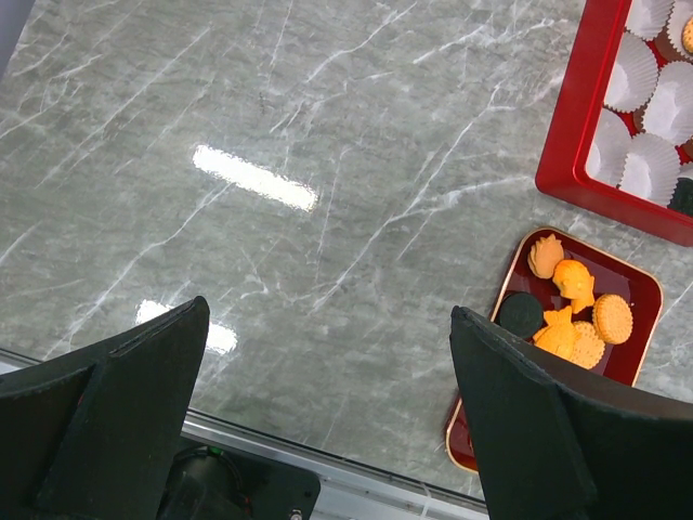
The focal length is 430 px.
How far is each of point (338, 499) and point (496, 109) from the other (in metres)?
0.397

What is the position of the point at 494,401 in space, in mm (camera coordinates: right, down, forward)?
(38, 35, 106)

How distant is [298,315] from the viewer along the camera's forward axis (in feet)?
1.245

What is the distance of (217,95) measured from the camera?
0.366 meters

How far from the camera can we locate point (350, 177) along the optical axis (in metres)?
0.386

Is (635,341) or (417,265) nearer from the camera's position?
(417,265)

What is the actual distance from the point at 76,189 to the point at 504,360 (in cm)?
37.0

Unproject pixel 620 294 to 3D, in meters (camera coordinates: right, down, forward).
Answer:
(0.281, 0.032, 0.428)

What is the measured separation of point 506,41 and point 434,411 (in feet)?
1.191

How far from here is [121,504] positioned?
3.71 inches

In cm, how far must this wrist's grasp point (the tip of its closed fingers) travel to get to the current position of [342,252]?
23.8

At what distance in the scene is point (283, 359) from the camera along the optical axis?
378mm

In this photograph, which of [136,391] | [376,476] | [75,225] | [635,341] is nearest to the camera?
[136,391]

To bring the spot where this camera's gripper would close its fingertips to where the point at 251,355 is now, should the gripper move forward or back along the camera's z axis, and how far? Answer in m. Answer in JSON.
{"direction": "forward", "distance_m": 0.224}

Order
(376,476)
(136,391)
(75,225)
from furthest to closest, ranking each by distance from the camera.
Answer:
(376,476)
(75,225)
(136,391)

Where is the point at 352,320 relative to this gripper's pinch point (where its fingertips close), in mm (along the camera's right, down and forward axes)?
(13, 34, 238)

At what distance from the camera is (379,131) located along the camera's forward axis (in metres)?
0.389

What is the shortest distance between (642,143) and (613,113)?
1.77 inches

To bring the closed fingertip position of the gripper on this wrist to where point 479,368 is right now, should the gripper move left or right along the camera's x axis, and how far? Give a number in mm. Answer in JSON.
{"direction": "right", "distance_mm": 44}

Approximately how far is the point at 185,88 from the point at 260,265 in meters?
0.165

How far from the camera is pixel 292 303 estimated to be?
0.379 m

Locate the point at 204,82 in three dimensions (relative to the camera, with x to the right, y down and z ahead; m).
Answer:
(-0.122, -0.155, 0.364)

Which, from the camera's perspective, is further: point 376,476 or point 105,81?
point 376,476

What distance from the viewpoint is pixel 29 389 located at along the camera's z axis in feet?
0.232

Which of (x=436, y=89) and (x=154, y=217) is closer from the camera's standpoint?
(x=154, y=217)

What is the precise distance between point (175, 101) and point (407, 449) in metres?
0.376

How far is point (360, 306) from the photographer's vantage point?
38.8cm
